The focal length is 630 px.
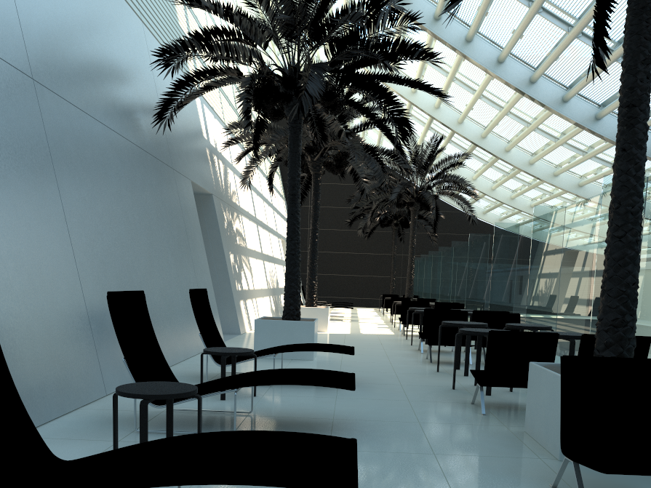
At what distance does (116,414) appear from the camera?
4.37 m

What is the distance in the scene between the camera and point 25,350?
17.5 ft

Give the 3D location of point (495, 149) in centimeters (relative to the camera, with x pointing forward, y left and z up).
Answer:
(2299, -595, 323)

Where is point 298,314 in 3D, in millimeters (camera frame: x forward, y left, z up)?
(10985, 469, -1216)

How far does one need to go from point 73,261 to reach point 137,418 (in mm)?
1964

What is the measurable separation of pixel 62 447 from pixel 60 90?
444cm

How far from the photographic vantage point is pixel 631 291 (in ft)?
16.7

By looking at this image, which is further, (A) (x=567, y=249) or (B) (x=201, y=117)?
(B) (x=201, y=117)

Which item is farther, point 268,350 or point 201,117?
point 201,117

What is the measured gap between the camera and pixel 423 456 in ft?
15.1

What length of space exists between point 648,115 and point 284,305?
6926mm

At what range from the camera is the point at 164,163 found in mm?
11376

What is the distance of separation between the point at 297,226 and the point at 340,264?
80.9ft

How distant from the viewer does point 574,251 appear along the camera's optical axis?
9.72 meters

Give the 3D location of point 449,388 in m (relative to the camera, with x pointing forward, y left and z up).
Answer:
(7.96, -1.60, -1.84)

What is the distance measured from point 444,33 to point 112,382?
13.4 meters

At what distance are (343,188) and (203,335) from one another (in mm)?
28574

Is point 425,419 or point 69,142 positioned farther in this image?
point 69,142

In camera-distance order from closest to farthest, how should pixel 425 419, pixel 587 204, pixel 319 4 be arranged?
1. pixel 425 419
2. pixel 587 204
3. pixel 319 4

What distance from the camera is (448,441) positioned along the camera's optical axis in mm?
5097

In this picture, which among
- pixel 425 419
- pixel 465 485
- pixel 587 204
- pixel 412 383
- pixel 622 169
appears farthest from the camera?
pixel 587 204

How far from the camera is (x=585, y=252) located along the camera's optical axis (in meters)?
9.25

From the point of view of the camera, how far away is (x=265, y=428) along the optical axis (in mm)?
5372
